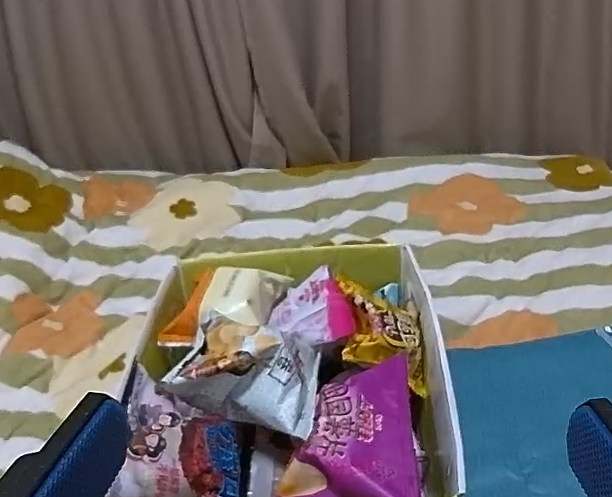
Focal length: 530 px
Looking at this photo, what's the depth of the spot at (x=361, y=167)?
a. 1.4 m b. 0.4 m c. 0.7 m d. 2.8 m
a. 1.4 m

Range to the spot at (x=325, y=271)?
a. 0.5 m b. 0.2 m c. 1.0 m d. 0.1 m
a. 0.5 m

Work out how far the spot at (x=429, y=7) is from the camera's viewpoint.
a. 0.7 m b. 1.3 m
b. 1.3 m

